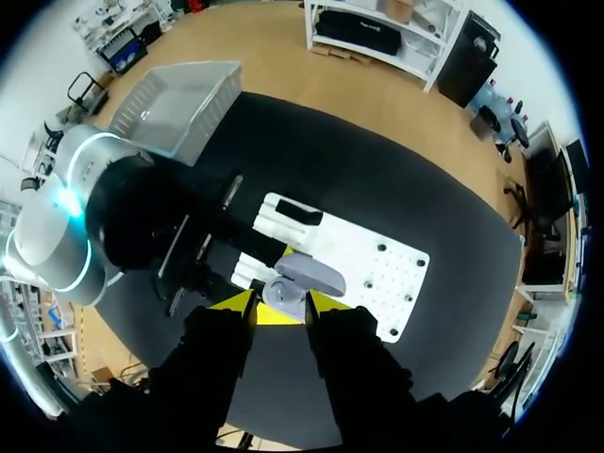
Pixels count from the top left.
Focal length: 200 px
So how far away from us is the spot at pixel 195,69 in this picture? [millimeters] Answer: 338 mm
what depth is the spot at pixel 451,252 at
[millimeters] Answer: 278 mm
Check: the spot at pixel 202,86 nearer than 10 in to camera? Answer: No
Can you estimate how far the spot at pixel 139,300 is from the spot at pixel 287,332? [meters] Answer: 0.307 m
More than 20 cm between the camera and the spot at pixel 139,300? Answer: Yes
